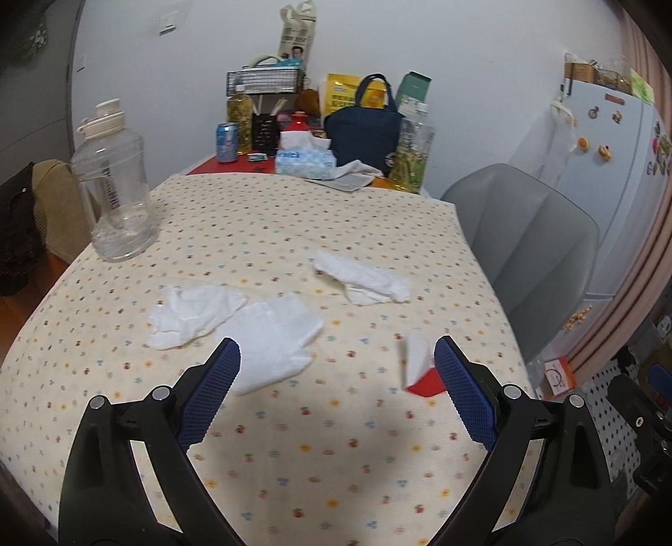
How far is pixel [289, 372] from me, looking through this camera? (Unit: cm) Approximately 20.5 centimeters.
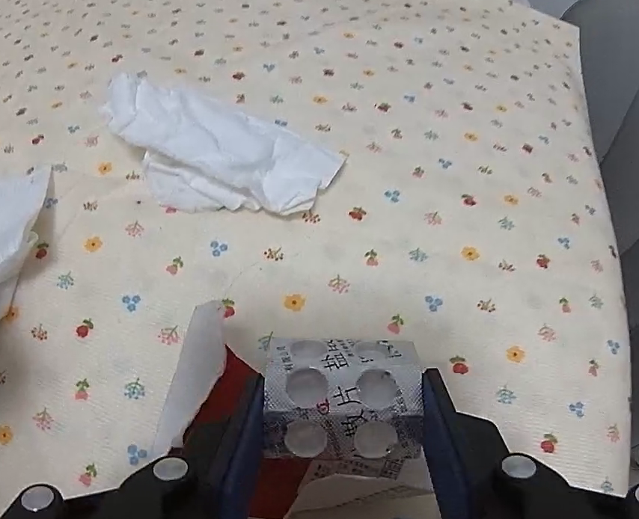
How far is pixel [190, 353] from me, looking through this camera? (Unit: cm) Approximately 12.5 centimeters.
